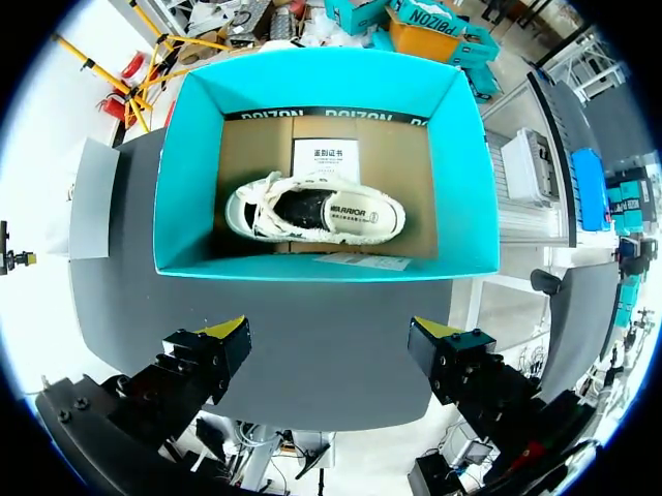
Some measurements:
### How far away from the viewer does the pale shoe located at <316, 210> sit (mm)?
Approximately 269 millimetres.

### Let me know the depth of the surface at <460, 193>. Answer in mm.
Approximately 265 millimetres.

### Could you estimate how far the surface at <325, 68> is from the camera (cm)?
Approximately 22.7 centimetres.

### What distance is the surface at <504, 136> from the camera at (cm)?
Approximately 102.7 centimetres.

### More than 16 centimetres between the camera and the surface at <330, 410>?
Yes.

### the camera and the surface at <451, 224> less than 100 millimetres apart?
No.

